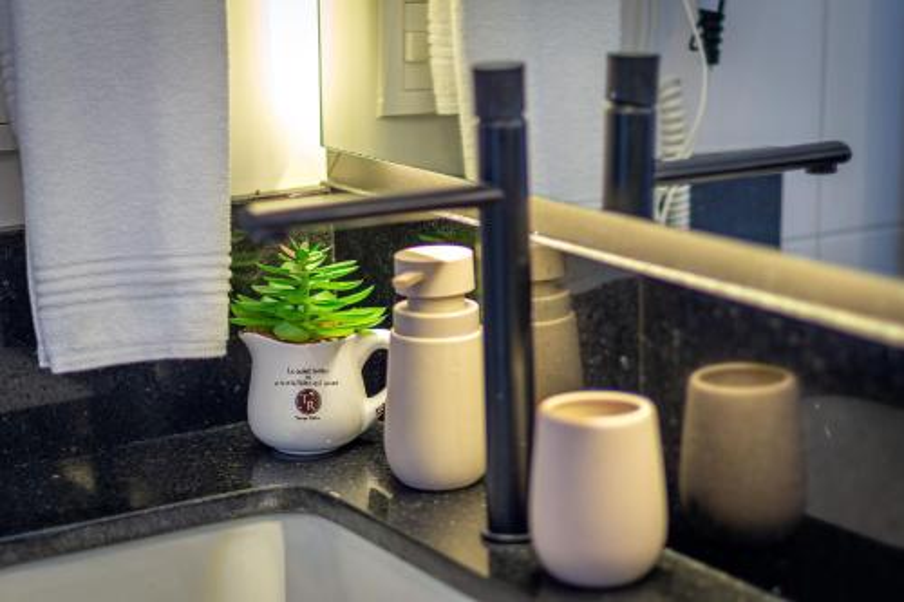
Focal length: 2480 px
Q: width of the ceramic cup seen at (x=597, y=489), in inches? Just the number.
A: 3.2
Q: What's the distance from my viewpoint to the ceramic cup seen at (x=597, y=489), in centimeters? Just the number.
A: 148.9
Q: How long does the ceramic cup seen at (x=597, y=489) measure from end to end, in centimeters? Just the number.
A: 11.8
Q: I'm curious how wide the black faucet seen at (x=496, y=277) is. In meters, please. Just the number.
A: 0.177
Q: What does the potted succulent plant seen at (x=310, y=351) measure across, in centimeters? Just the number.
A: 9.9
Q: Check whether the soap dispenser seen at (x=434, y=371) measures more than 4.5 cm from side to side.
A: Yes.
